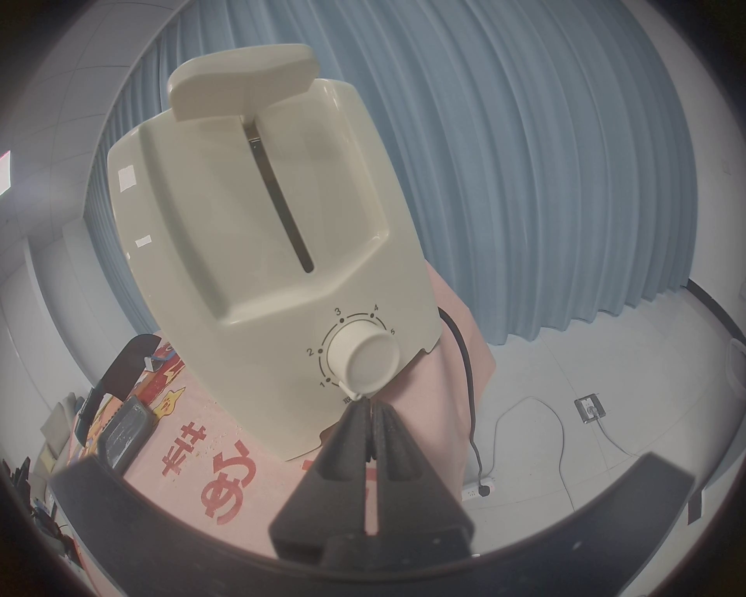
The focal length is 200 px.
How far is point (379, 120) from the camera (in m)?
0.606
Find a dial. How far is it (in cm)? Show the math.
Pixel: (361, 360)
Endpoints: (338, 378), (389, 333)
Size in pixels = √((389 − 338)² + (378 − 333)²) = 68 px
Physical size ≈ 2.7 cm
Depth = focal length × physical size / size in pixels = 200 × 2.7 / 68 = 7.9 cm
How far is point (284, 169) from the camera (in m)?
0.066
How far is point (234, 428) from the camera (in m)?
0.108
